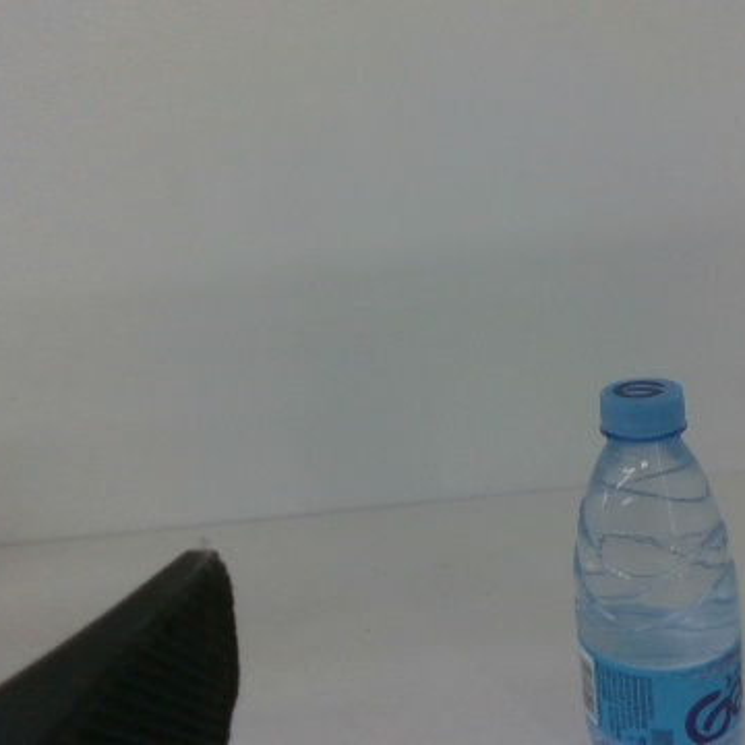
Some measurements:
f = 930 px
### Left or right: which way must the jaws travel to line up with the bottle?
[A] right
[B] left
A

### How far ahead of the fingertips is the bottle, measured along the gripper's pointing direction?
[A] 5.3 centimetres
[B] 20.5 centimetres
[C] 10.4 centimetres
B

